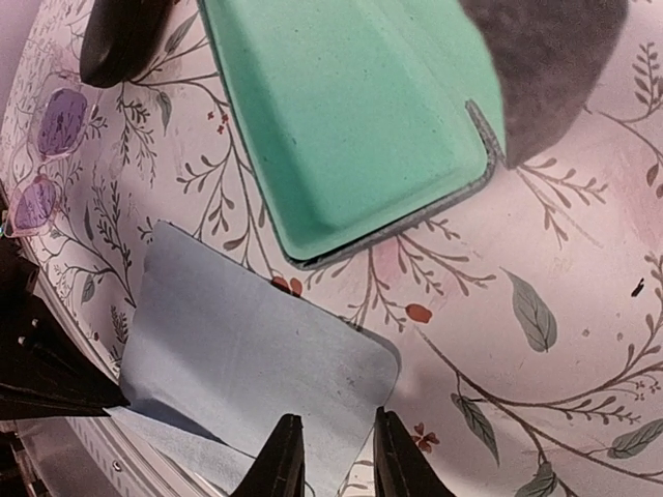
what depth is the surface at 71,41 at 9.3 inches
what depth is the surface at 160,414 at 6.4 inches
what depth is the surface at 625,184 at 3.0 inches
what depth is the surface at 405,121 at 4.0 inches
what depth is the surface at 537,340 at 3.5 inches
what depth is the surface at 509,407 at 3.6 inches
